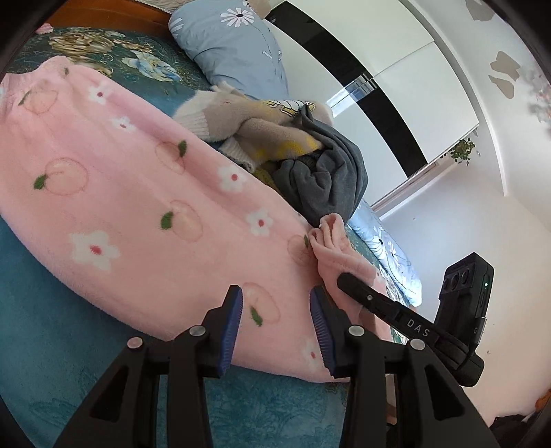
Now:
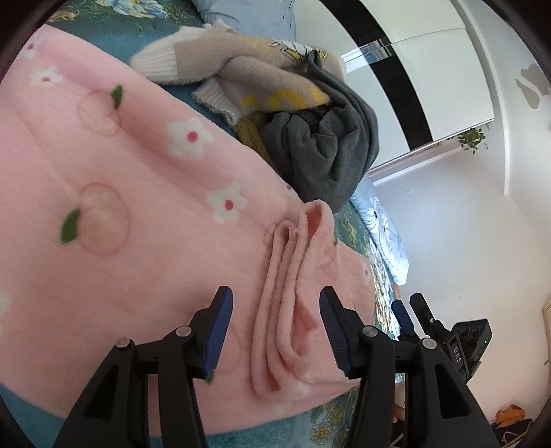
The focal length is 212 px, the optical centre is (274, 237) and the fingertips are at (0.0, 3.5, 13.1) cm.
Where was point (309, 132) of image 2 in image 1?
[309, 172]
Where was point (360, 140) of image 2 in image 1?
[349, 172]
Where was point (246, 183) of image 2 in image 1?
[271, 209]
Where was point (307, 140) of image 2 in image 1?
[308, 178]
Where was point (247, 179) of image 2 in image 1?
[271, 206]
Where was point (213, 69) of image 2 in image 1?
[233, 129]
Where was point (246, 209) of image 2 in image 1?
[273, 226]
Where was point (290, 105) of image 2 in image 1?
[292, 153]
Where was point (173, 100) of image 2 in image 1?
[217, 153]
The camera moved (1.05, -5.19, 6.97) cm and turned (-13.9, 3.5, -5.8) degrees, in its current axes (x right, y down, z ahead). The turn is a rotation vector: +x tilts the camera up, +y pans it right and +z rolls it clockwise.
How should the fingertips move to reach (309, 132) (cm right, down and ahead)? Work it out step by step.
In image 1: (309, 172)
Lens distortion: too large to triangulate
Depth ≈ 23.7 cm
Right of the camera ≈ 4.3 cm
Down from the camera ≈ -12.9 cm
From the fingertips = (right, down, depth) − fingertips = (4.3, -12.9, 23.7) − (0.0, 3.5, 13.1) = (4.3, -16.4, 10.6) cm
If I closed now, would that point be between the fingertips? no
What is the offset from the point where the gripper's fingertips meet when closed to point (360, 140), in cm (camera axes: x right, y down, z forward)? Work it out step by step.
In image 1: (349, 172)
Lens distortion: too large to triangulate
Depth ≈ 25.3 cm
Right of the camera ≈ 11.9 cm
Down from the camera ≈ -13.4 cm
From the fingertips = (right, down, depth) − fingertips = (11.9, -13.4, 25.3) − (0.0, 3.5, 13.1) = (11.9, -16.9, 12.2) cm
If I closed now, would that point be between the fingertips? no
